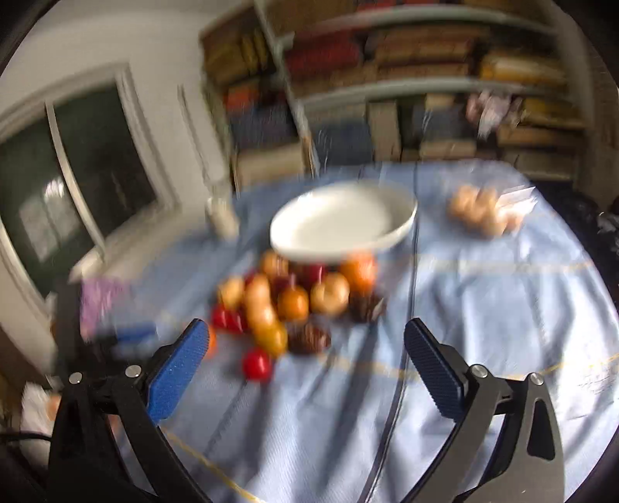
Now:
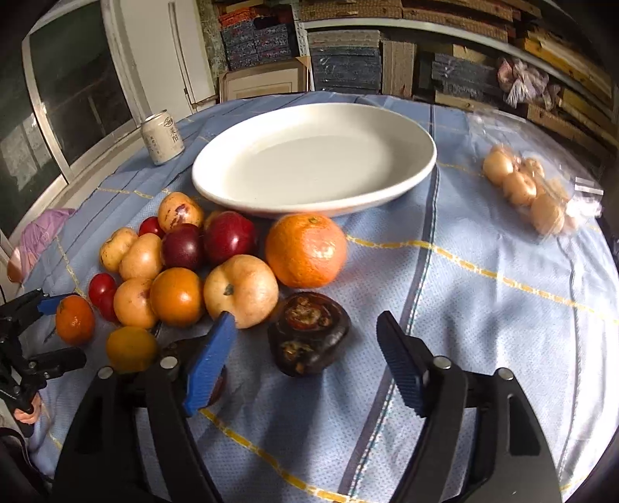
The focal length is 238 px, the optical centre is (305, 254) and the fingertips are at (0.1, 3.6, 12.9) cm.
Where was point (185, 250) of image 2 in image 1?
[290, 281]
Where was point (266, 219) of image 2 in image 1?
[328, 260]
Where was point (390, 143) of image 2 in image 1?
[388, 204]
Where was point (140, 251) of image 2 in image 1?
[260, 283]
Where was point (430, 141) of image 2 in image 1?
[414, 197]
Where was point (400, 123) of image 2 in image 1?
[393, 190]
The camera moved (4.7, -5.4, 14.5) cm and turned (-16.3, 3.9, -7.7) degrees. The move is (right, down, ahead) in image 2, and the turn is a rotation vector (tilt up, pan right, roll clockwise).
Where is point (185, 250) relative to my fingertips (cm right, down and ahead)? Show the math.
In image 1: (290, 281)
Lens distortion: too large to triangulate
Depth ≈ 14.8 cm
Right of the camera ≈ -8.2 cm
Down from the camera ≈ -0.3 cm
From the fingertips = (right, down, depth) − fingertips = (-8.2, -0.3, 14.8) − (0.1, 3.6, 12.9) = (-8.3, -3.9, 1.9) cm
Is that point where the fingertips would close? no
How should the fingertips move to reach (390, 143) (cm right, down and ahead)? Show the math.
In image 1: (388, 204)
Lens distortion: too large to triangulate
Depth ≈ 24.5 cm
Right of the camera ≈ 10.0 cm
Down from the camera ≈ -13.1 cm
From the fingertips = (right, down, depth) − fingertips = (10.0, -13.1, 24.5) − (0.1, 3.6, 12.9) = (9.9, -16.7, 11.6) cm
Is that point where the fingertips would close? no
